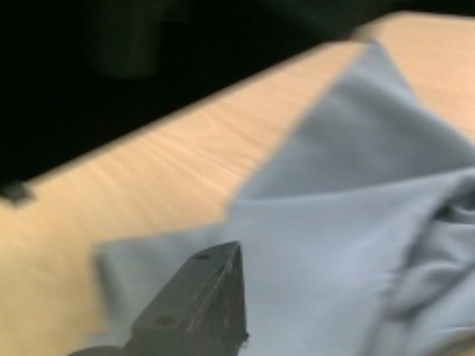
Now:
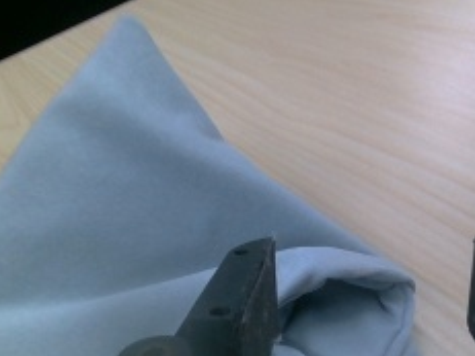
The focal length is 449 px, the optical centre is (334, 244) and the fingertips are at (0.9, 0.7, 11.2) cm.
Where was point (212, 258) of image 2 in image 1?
[414, 175]
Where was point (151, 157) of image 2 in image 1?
[389, 112]
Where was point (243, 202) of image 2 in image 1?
[438, 142]
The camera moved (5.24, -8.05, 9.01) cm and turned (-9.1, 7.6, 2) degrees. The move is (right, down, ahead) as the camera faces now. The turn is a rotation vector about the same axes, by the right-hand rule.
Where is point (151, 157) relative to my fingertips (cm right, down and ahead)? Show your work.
In image 1: (389, 112)
Lens distortion: small
Without the rotation = (389, 112) rotated by (9.1, -7.6, -2) degrees = (324, 30)
Parallax in x = 324 − 151 = 173 px
Pixels from centre = 324 − 334 = -10 px
Depth = (focal length × move right − pixels from centre × move ahead) ÷ parallax = (449 × 5.24 − (-10) × 9.01) ÷ 173 = (2352.76 − (-90.1)) ÷ 173 = 2442.86 ÷ 173 = 14.1 cm
Right of the camera = (x − centre x) × depth ÷ focal length = (151 − 334) × 14.1 ÷ 449 = -5.7 cm
Down from the camera = (y − centre y) × depth ÷ focal length = (157 − 244) × 14.1 ÷ 449 = -2.7 cm
From the fingertips = (right, down, depth) − fingertips = (-5.7, -2.7, 14.1) − (0.9, 0.7, 11.2) = (-6.6, -3.4, 2.9) cm
Between the fingers? no
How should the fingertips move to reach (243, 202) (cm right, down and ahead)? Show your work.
In image 1: (438, 142)
Lens distortion: small
Without the rotation = (438, 142) rotated by (9.1, -7.6, -2) degrees = (375, 64)
Parallax in y = 64 − 202 = -138 px
Pixels from centre = 64 − 244 = -180 px
Depth = (focal length × move down − pixels from centre × move ahead) ÷ parallax = (449 × (-8.05) − (-180) × 9.01) ÷ (-138) = (-3614.45 − (-1621.8)) ÷ (-138) = -1992.65 ÷ (-138) = 14.4 cm
Right of the camera = (x − centre x) × depth ÷ focal length = (243 − 334) × 14.4 ÷ 449 = -2.9 cm
Down from the camera = (y − centre y) × depth ÷ focal length = (202 − 244) × 14.4 ÷ 449 = -1.3 cm
From the fingertips = (right, down, depth) − fingertips = (-2.9, -1.3, 14.4) − (0.9, 0.7, 11.2) = (-3.8, -2.0, 3.2) cm
Between the fingers? no
